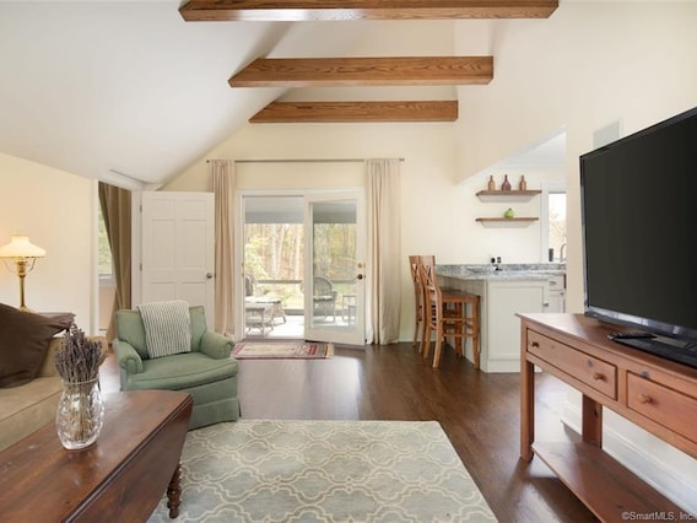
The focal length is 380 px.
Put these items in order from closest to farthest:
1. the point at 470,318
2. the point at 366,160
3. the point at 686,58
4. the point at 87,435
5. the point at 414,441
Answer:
the point at 87,435, the point at 686,58, the point at 414,441, the point at 470,318, the point at 366,160

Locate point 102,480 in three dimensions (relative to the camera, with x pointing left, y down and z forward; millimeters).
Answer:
(740, 658, 1101)

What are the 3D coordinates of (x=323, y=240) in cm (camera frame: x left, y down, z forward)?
(34, -29, 503)

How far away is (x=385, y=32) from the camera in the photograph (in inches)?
182

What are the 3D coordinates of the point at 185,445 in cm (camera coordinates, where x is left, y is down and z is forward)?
(97, 109, 219)

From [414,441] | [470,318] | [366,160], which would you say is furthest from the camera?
[366,160]

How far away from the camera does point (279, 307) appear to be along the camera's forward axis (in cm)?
634

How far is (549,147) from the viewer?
4616 millimetres

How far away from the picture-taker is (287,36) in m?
3.53

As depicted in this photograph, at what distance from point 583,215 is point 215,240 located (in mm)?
4190

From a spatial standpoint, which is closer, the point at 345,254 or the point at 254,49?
the point at 254,49

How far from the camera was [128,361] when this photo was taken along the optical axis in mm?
2227

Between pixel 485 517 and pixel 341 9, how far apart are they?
10.0 ft

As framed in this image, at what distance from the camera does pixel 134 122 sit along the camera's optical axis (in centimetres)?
344

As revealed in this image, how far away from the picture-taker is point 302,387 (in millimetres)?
3252

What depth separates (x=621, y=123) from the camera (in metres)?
2.12

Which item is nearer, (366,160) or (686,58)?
(686,58)

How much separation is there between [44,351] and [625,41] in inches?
143

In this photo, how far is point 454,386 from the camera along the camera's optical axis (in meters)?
3.31

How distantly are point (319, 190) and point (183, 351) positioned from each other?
2.99 m

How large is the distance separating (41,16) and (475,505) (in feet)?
11.3

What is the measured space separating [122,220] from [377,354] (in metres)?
3.82

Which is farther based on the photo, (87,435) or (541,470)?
(541,470)
